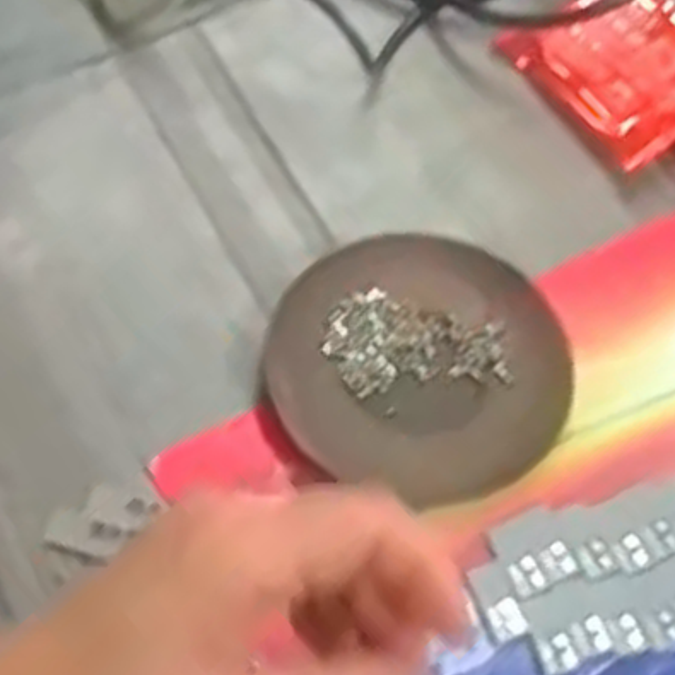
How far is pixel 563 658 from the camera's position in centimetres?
43.7

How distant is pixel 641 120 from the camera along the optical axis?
0.544 meters

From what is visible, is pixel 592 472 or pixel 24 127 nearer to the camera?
pixel 592 472

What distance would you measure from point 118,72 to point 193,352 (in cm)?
15.4

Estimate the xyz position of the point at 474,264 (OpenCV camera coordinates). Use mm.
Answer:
(57, -31, 509)

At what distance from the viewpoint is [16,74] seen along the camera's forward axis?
0.547m

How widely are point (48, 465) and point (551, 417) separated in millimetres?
196

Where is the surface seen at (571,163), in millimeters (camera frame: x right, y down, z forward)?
(105, -78, 543)

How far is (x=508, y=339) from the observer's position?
19.42 inches

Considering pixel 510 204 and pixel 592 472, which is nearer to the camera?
pixel 592 472

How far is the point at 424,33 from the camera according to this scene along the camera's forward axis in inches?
22.67

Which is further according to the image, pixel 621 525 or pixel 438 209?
pixel 438 209

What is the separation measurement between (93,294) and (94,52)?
13.3 cm

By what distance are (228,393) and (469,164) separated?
0.157 metres

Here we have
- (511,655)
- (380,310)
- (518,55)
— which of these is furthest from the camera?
(518,55)

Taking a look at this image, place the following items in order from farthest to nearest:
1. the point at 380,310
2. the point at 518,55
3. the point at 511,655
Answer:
the point at 518,55
the point at 380,310
the point at 511,655

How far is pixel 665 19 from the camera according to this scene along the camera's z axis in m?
0.568

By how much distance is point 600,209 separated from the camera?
53.3cm

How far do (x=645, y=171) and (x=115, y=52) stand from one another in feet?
0.814

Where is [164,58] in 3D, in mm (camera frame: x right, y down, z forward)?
(-81, -130, 558)

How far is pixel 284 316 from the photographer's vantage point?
0.483 m

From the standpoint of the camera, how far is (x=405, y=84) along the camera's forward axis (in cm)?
56.2

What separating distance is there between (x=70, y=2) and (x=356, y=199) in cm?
17.3
